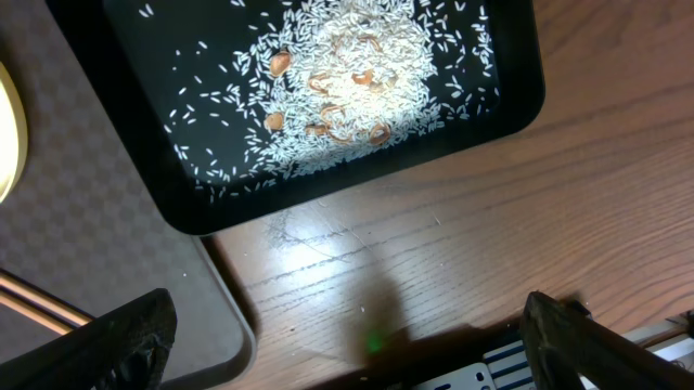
So how far away from us is the surface at (x=343, y=273) in this picture, in cm? 31.3 cm
What is the Euclidean distance between the surface at (x=513, y=263) and the surface at (x=400, y=242), in cm? 10.7 cm
please estimate depth for the surface at (x=513, y=263)
Give it in cm. 31.6 cm
am i right that the surface at (x=197, y=356) is further from camera than the surface at (x=386, y=120) yes
Estimate depth: the surface at (x=612, y=22). Give it in cm. 25.2 cm
Need depth of the surface at (x=337, y=159) from the camera. Give it in cm. 27.5 cm
Estimate depth: the surface at (x=400, y=242). Give it in cm. 30.5 cm
how far apart the surface at (x=612, y=22) and the surface at (x=343, y=273)
Give it in cm. 28.2 cm
